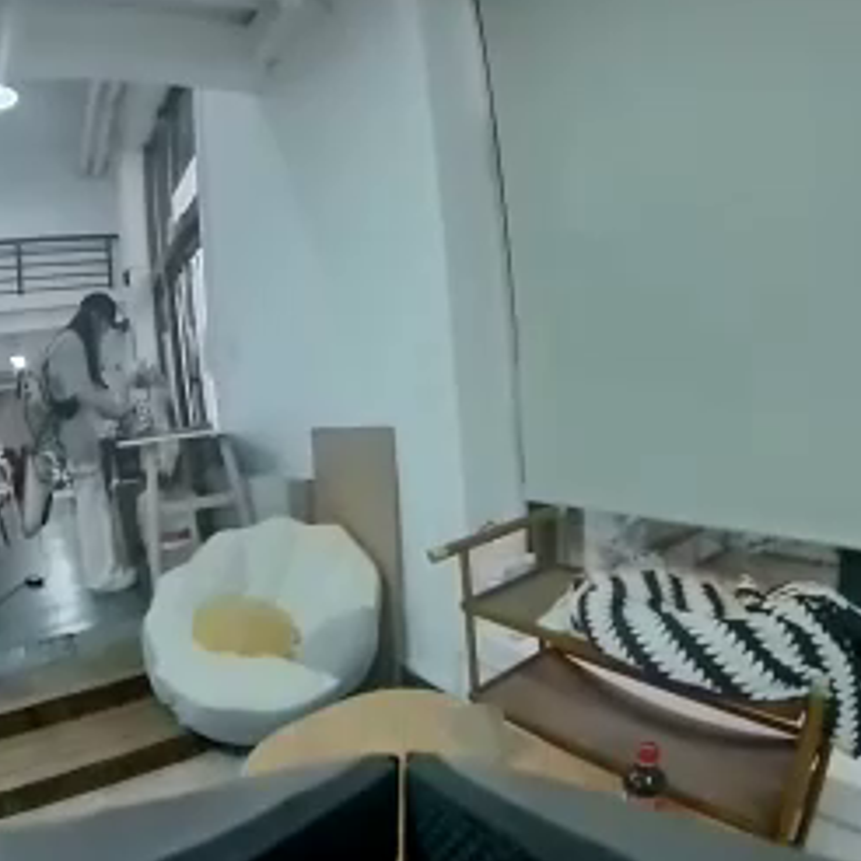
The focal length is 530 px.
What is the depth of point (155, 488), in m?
2.233
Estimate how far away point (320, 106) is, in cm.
174.4
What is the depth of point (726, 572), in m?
1.191
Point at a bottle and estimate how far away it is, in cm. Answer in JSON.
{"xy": [645, 782], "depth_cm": 63.3}
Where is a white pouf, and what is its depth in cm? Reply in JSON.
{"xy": [302, 568], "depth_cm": 199.5}
